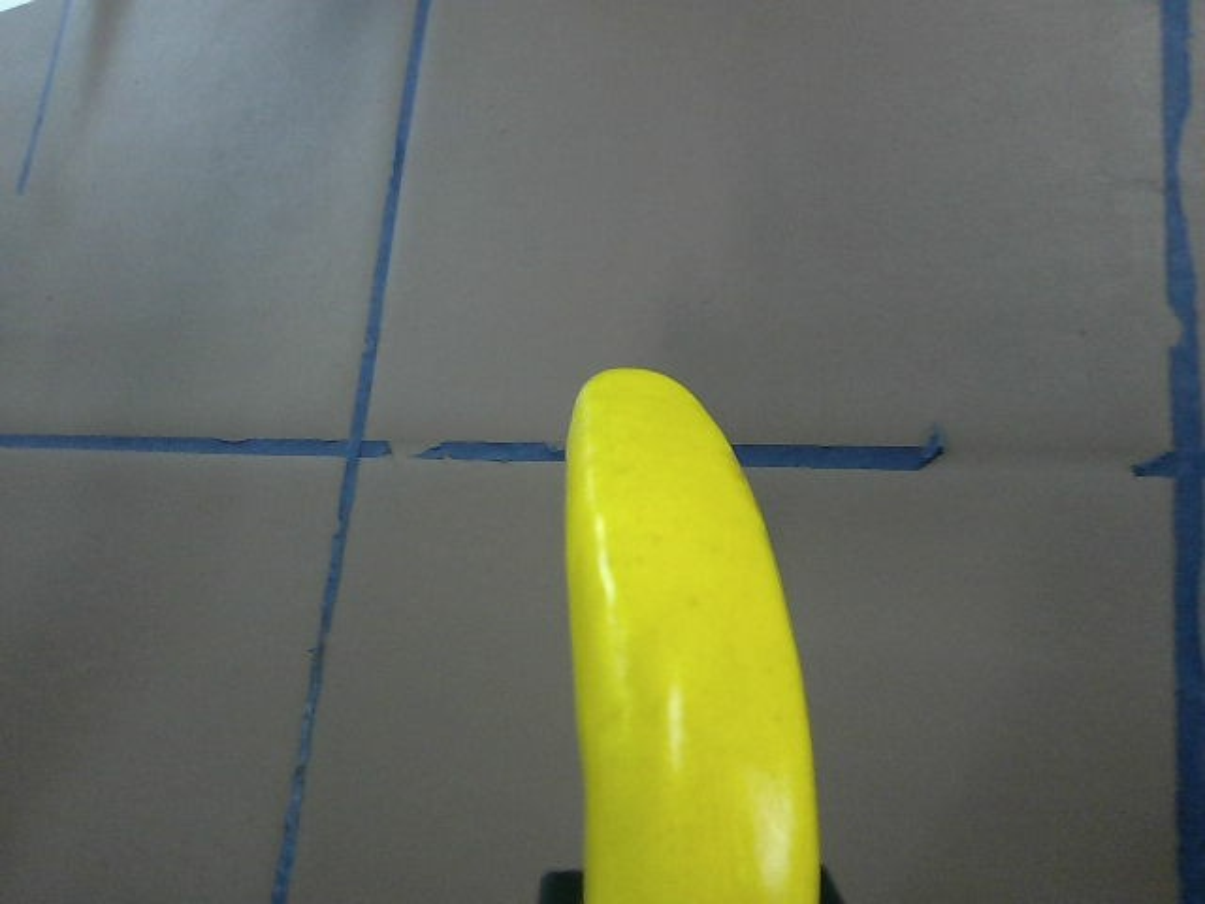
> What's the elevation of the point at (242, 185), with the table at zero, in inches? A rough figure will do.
Approximately 0 inches
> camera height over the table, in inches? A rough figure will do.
Approximately 15 inches
